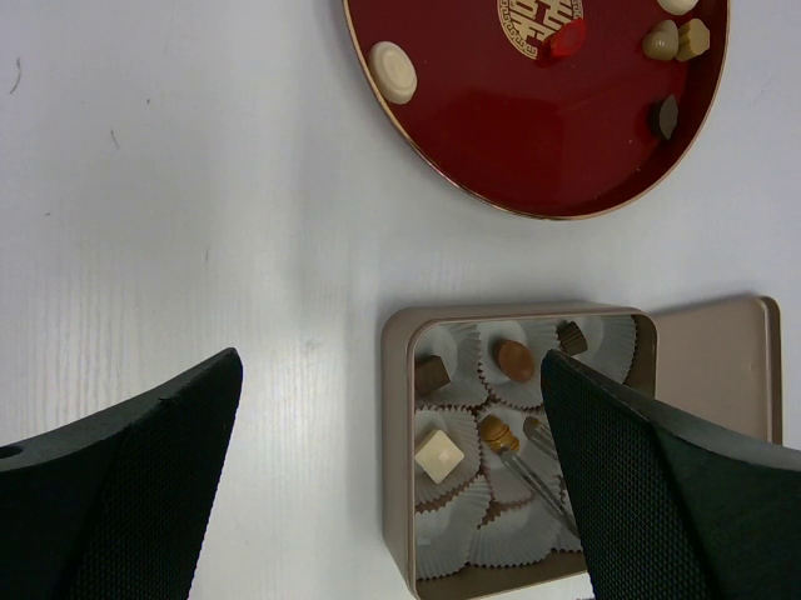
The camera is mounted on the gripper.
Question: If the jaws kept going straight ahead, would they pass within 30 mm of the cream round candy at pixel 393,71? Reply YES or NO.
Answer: YES

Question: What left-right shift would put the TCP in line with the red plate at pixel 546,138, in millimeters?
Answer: right 110 mm

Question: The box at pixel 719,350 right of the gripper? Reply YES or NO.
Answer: YES

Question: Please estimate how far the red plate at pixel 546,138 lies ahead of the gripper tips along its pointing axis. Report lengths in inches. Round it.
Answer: about 9 in

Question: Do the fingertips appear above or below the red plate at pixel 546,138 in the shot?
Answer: below

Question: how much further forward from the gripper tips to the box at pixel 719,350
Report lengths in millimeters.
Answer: about 158 mm

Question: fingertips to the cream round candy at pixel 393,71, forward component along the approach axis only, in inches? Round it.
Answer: about 9 in

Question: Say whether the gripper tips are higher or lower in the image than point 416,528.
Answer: higher

